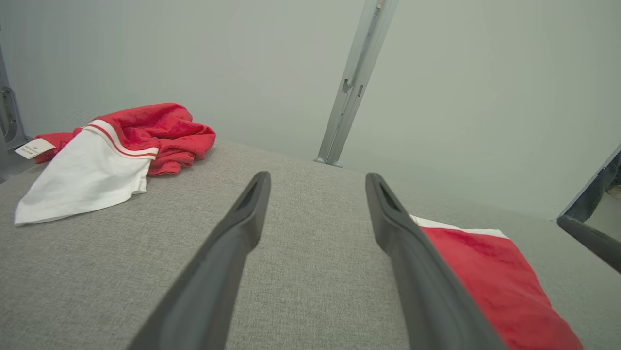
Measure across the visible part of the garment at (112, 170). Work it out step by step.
Real size: about 9.7 cm
Endpoints: (96, 118), (122, 202)
Apparent size = sqrt((122 - 96)^2 + (202 - 118)^2) = 88 px
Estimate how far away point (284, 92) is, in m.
0.700
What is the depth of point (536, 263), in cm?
36.3
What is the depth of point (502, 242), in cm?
28.2
